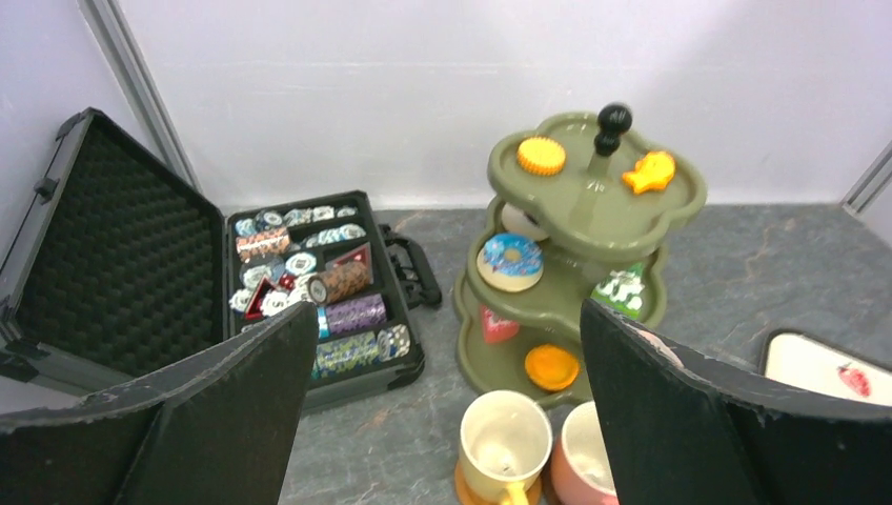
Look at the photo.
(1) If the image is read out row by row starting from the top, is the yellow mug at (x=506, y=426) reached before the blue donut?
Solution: No.
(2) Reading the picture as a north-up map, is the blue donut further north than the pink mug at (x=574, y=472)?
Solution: Yes.
